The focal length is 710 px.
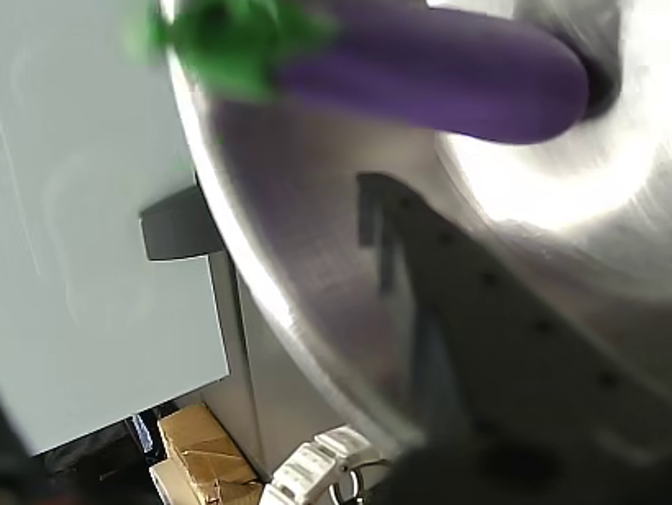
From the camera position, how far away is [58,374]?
0.503 metres

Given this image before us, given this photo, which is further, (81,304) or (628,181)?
(81,304)

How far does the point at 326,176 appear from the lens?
0.818 ft

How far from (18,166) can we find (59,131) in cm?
3.6

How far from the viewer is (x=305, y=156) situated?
24.8cm

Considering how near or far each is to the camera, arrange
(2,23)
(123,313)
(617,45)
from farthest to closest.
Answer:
(123,313) > (2,23) > (617,45)

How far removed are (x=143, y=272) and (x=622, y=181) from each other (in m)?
0.383

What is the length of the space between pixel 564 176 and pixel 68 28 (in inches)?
12.66

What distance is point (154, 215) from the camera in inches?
18.98

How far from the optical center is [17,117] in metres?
0.406

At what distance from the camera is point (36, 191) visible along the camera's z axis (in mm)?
436

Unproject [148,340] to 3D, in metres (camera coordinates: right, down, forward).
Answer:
(-0.148, 0.068, 0.536)

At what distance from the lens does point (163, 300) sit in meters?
0.529

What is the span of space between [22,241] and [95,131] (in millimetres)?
91

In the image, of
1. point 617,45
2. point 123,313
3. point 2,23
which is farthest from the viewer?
point 123,313

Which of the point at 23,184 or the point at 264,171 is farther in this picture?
the point at 23,184

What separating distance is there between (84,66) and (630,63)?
0.342 metres

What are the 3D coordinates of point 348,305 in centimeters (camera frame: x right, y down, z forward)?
(0.4, 1.7, 22.9)

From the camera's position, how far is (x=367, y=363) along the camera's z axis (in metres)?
0.211

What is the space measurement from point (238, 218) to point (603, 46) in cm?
13.2

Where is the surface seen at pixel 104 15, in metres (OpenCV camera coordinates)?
(-0.150, -0.150, 0.409)

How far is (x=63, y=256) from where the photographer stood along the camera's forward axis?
0.468m

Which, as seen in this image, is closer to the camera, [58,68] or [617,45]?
[617,45]
